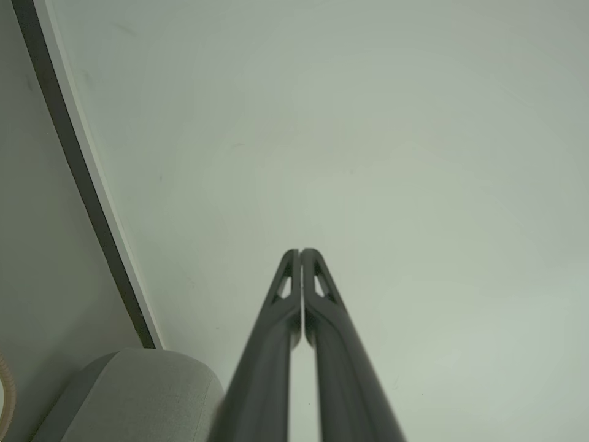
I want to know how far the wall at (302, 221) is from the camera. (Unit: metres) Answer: about 0.698 m
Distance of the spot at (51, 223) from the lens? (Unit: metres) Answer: about 0.596 m
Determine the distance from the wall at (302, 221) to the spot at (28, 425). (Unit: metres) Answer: about 0.673 m
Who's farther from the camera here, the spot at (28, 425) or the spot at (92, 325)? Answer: the spot at (92, 325)
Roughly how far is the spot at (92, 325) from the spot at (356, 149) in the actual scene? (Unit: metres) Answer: about 0.742 m
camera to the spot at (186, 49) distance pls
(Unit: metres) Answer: about 0.540 m
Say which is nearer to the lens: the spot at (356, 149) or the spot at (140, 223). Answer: the spot at (356, 149)
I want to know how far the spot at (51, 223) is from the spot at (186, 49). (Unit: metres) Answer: about 0.438 m
